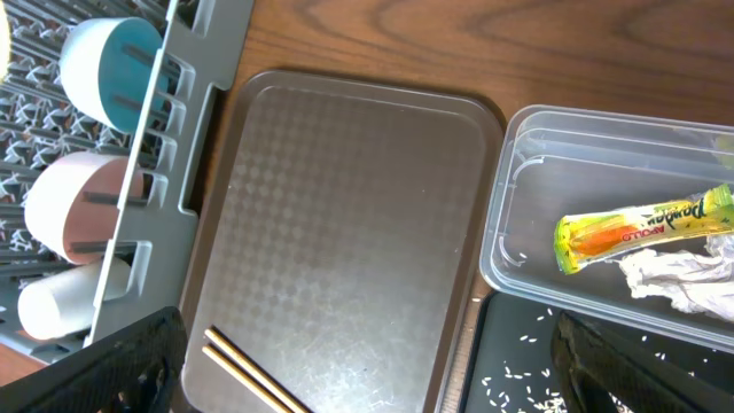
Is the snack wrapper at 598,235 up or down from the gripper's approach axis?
down

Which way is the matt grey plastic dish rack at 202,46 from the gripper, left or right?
left

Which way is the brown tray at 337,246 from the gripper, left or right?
left

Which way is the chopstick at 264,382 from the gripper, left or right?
left

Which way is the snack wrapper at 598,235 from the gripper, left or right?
right

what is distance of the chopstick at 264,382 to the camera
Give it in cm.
39.9 centimeters

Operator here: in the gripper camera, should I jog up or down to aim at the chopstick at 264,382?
down

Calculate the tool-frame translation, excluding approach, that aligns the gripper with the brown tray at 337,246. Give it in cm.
left 2.9 centimeters; down 13.2 centimeters

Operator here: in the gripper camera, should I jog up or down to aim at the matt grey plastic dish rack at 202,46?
up

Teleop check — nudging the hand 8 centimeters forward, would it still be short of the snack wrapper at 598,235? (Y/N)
Y

